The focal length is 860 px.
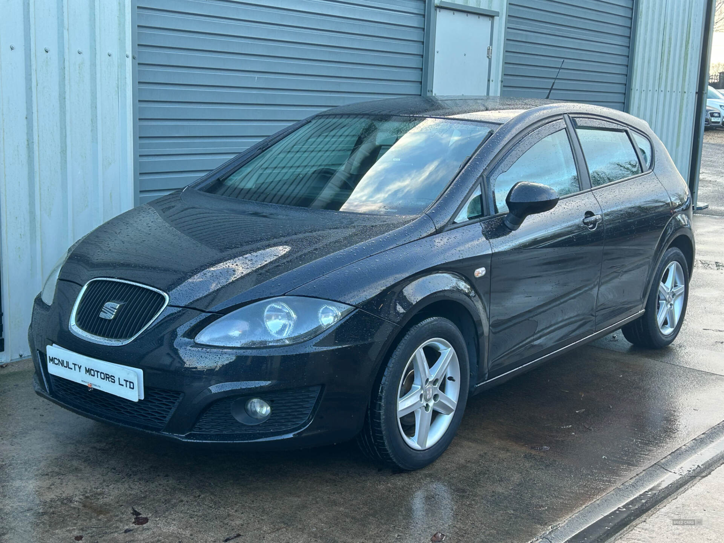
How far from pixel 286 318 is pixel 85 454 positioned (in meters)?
1.29

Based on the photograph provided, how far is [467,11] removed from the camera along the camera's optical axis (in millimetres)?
9328

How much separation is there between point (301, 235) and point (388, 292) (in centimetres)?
50

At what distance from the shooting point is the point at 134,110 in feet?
19.7

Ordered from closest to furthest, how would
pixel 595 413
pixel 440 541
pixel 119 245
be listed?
pixel 440 541
pixel 119 245
pixel 595 413

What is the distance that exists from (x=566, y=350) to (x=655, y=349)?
60.6 inches

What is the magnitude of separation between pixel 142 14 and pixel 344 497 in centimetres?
406

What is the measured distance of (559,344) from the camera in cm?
461

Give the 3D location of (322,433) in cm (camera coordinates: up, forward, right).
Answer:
(-64, 338, -16)

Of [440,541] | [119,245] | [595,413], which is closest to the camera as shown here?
[440,541]

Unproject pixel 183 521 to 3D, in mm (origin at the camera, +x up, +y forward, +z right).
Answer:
(-953, 3268, -681)

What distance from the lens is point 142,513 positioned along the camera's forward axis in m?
3.32

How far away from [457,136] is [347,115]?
817 millimetres

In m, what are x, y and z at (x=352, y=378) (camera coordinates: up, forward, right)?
(-0.42, 3.37, -0.04)

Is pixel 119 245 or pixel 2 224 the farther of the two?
pixel 2 224

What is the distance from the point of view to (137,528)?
126 inches

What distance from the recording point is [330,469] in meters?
3.79

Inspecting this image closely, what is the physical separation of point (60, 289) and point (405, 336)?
5.05 feet

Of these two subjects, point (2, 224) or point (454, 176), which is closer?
point (454, 176)

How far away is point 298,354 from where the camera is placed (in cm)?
325

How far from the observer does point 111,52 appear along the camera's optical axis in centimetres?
569

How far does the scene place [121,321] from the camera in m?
3.42
